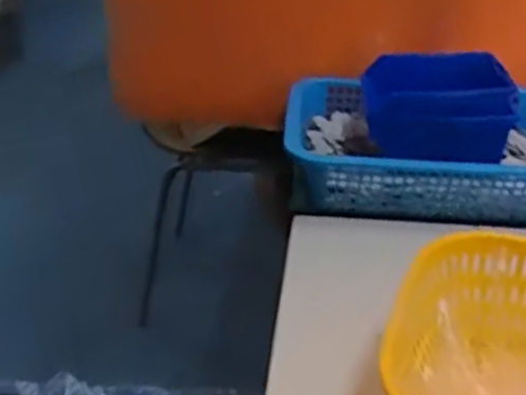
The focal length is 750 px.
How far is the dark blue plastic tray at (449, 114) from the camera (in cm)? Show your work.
Endpoints: (363, 105), (518, 105)
Actual size ≈ 14.5 cm
Apparent size = 518 − 363 = 155 px
Depth = focal length × actual size ÷ apparent size = 750 × 14.5 ÷ 155 = 70.2 cm
